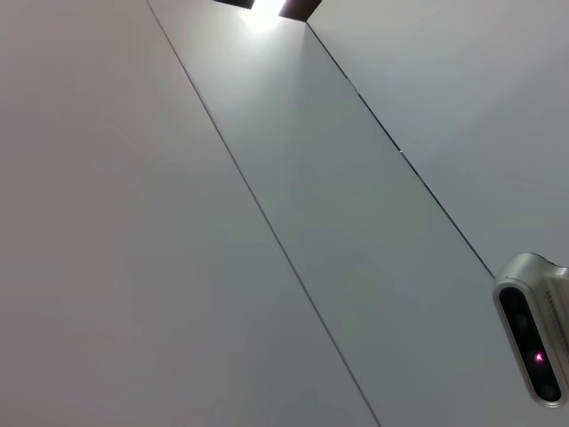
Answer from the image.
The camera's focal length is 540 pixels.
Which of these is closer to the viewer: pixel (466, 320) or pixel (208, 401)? pixel (208, 401)
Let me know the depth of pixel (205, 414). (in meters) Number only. 0.467
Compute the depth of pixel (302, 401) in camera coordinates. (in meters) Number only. 0.511
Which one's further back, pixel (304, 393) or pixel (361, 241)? pixel (361, 241)
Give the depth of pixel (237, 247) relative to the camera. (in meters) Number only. 0.591
